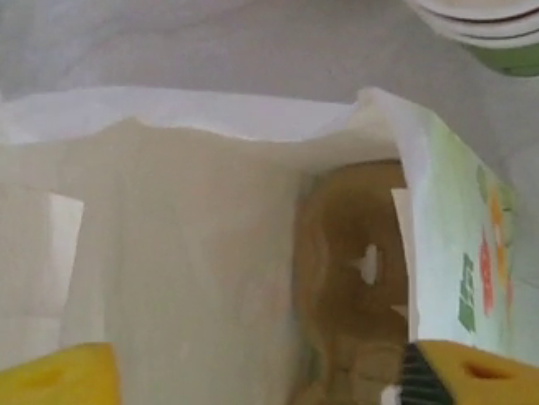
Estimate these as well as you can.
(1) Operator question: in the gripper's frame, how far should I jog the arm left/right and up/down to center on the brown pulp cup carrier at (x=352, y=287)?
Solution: Right by 5.2 cm; down by 15.8 cm.
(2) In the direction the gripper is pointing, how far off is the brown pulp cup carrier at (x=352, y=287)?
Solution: 21.0 cm.
